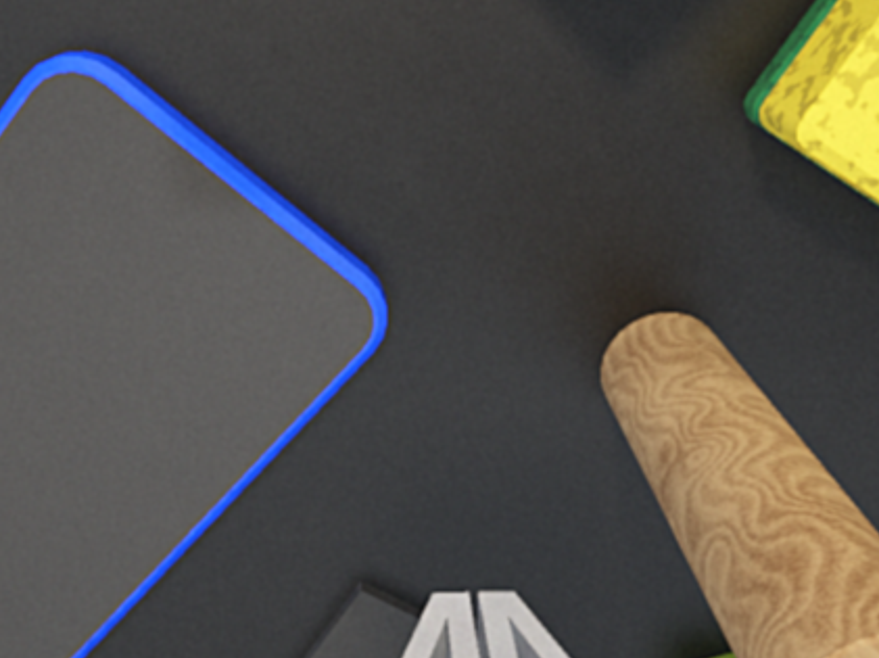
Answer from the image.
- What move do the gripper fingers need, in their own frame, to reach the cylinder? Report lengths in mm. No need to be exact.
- 37 mm right, 0 mm up and 6 mm forward, gripper frame.
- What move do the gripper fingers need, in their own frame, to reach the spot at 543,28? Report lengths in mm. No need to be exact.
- 18 mm right, 49 mm up and 80 mm forward, gripper frame.
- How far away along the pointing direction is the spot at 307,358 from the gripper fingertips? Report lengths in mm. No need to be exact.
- 70 mm forward.
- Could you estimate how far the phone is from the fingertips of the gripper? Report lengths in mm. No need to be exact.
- About 100 mm.
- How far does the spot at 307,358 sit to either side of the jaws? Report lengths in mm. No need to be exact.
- Probably 21 mm left.
